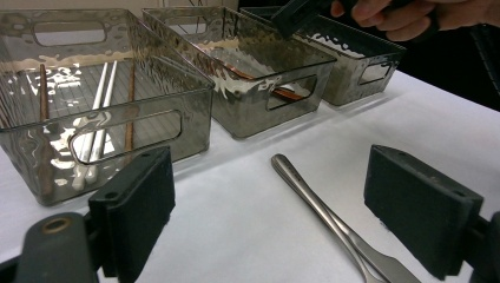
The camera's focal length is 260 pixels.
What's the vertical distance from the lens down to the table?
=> Approx. 18.4 centimeters.
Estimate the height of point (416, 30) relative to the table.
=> Approx. 13.5 centimeters.
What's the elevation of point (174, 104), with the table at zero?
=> Approx. 6.8 centimeters.
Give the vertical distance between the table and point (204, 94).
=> Approx. 7.1 centimeters.
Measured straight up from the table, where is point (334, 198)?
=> Approx. 0.0 centimeters.
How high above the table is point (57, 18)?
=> Approx. 6.6 centimeters.
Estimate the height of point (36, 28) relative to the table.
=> Approx. 5.5 centimeters.
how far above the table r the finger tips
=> Approx. 10.9 centimeters.
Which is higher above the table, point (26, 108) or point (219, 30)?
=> Point (219, 30).
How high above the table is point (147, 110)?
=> Approx. 6.8 centimeters.
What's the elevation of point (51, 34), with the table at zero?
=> Approx. 4.6 centimeters.
